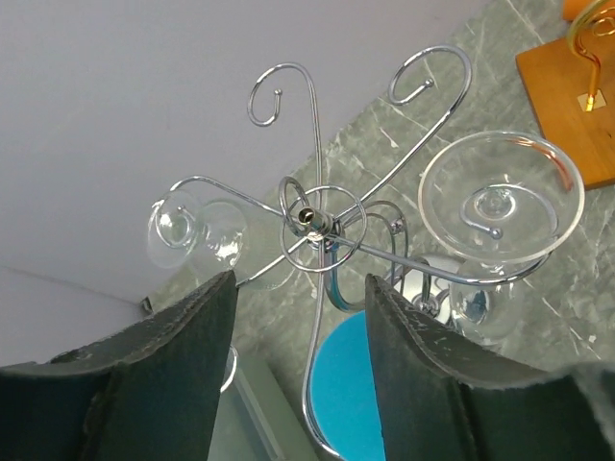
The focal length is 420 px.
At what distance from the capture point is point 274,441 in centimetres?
44.4

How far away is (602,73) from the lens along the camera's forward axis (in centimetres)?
49.8

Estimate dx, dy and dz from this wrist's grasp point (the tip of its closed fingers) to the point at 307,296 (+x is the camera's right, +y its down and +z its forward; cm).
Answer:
(0.2, 7.8, 46.0)

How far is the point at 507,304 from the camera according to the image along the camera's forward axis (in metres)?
0.48

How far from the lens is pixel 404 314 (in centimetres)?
10.1

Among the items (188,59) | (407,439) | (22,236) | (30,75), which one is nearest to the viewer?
(407,439)

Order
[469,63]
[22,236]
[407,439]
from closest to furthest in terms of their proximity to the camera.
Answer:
[407,439] → [22,236] → [469,63]

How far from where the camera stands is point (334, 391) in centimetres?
19.6

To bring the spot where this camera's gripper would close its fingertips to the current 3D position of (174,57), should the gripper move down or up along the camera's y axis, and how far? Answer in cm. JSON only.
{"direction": "up", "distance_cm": 22.1}

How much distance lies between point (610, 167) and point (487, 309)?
21.2 centimetres

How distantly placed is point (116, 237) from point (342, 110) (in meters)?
0.41

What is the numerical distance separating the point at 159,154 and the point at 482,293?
45.8 cm

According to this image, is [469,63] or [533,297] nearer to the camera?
[533,297]

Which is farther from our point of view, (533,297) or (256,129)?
(256,129)

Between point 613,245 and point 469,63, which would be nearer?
point 613,245

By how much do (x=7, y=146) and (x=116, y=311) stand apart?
0.35m

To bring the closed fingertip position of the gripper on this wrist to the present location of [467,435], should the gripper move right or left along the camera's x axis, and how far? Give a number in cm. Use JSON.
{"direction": "right", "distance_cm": 2.5}

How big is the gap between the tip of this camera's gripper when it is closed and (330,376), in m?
0.07

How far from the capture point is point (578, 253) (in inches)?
18.27

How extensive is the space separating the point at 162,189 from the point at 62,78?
8.10 inches

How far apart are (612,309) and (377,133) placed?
387mm

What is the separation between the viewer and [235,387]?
47.8cm

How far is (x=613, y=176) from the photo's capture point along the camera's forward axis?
456 mm

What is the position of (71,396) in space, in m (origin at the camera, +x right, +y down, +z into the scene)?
(-0.029, 0.020, 0.051)

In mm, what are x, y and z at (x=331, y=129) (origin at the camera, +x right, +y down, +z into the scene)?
(39, -166, 681)

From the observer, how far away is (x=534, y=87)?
0.53 m

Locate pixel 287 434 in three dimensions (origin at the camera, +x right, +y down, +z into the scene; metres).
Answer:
(-0.023, 0.241, 0.487)
